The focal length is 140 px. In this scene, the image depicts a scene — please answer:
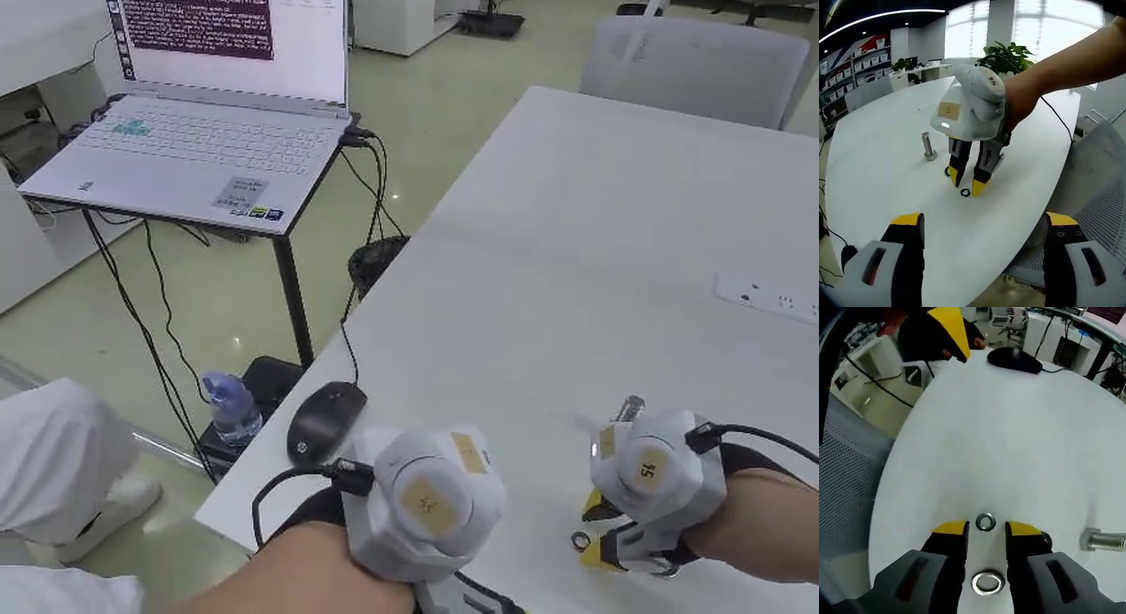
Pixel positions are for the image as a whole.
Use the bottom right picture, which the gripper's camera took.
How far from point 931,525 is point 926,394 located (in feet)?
0.614

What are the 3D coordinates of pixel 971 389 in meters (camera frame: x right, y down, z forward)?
(-0.003, -0.107, 0.186)

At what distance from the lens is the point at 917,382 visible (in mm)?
761

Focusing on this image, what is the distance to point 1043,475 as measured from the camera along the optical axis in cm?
13.1

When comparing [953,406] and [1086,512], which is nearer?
[1086,512]

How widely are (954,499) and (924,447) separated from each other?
0.071 metres

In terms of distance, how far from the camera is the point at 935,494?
0.439 feet

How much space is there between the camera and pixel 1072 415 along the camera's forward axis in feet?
0.519

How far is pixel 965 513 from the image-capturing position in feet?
0.409

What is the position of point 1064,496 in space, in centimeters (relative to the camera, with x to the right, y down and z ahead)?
(10.0, 3.9, 12.0)

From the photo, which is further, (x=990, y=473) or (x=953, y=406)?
(x=953, y=406)

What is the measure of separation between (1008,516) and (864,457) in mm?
188

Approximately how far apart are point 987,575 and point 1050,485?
0.377 feet

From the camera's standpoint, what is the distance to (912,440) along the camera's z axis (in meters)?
0.161

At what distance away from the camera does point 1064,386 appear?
0.606 ft

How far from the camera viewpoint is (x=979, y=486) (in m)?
0.133

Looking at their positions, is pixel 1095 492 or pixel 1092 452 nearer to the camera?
pixel 1095 492

